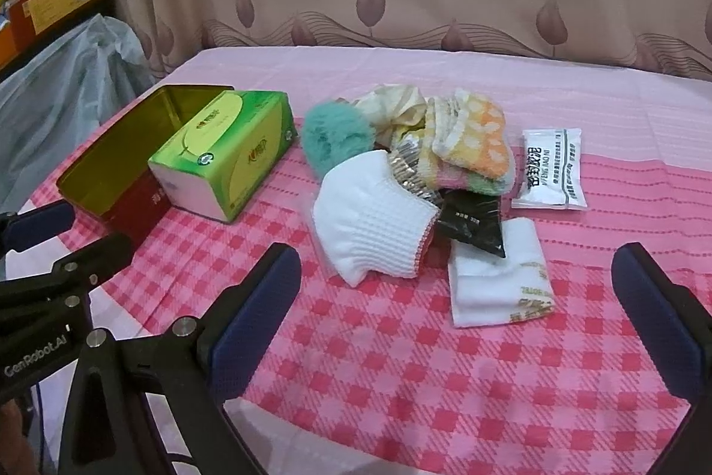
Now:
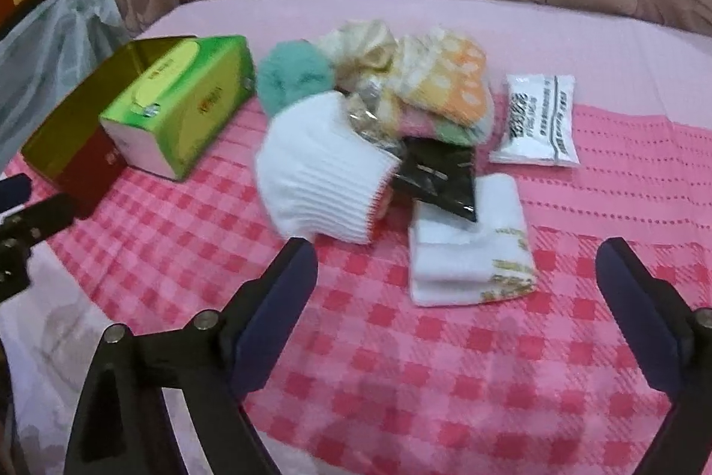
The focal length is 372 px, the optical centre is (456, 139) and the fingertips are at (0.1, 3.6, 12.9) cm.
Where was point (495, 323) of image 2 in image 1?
[521, 338]
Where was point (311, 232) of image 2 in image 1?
[364, 269]
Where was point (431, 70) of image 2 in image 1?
[463, 133]
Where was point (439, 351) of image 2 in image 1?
[476, 362]
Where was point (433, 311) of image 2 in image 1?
[470, 331]
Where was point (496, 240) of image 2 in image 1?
[520, 272]
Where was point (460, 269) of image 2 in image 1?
[492, 296]
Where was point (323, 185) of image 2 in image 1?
[376, 230]
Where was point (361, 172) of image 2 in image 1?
[408, 219]
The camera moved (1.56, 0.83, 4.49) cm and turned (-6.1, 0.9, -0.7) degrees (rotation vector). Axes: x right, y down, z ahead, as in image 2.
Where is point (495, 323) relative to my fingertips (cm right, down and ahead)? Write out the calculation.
In image 1: (521, 338)
Lens distortion: too large to triangulate
Depth ≈ 17.0 cm
Right of the camera ≈ 1.9 cm
Down from the camera ≈ 9.2 cm
Offset = (right, down, depth) - fingertips = (1.9, 9.2, 17.0) - (0.1, 3.6, 12.9) = (1.8, 5.6, 4.1) cm
Between the fingers? no
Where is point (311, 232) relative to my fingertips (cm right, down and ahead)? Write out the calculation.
In image 1: (364, 269)
Lens distortion: too large to triangulate
Depth ≈ 19.5 cm
Right of the camera ≈ -8.2 cm
Down from the camera ≈ 5.3 cm
Offset = (right, down, depth) - fingertips = (-8.2, 5.3, 19.5) - (0.1, 3.6, 12.9) = (-8.3, 1.7, 6.6) cm
Between the fingers? no
